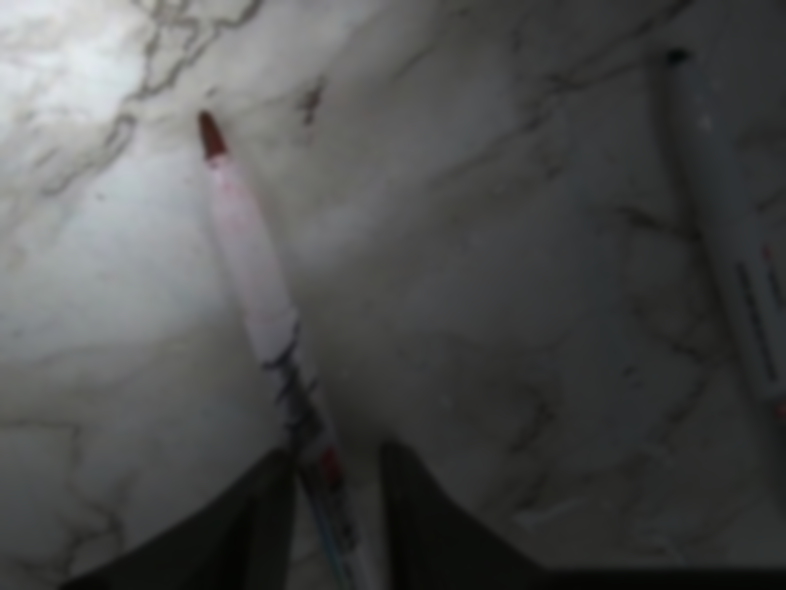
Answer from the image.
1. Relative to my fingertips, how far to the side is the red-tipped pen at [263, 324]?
0.5 inches left
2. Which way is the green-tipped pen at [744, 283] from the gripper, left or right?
right
